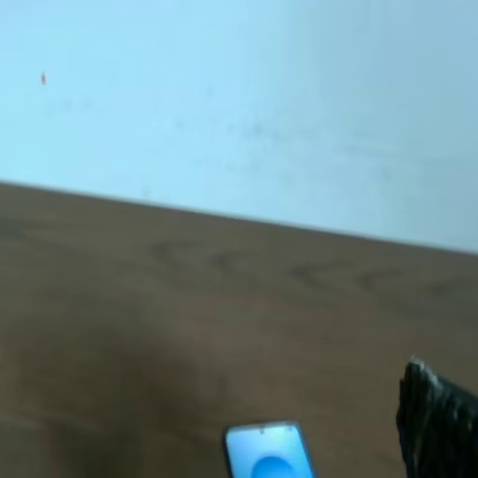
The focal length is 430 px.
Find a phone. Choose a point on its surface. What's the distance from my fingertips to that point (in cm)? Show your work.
Where the fingertips would meet: pixel (194, 392), depth ~ 9.5 cm
Phone: pixel (264, 446), depth ~ 39.0 cm
Forward = object depth - fingertip depth = 39.0 - 9.5 = 29.5 cm
Right of the fingertips ~ 6.1 cm
Down from the fingertips ~ 15.4 cm
Straight-line distance = sqrt(forward**2 + right**2 + down**2) = sqrt(29.5**2 + 6.1**2 + 15.4**2) = 33.8 cm
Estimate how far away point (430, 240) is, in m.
0.679
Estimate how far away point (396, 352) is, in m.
0.506
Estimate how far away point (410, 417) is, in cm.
9.5
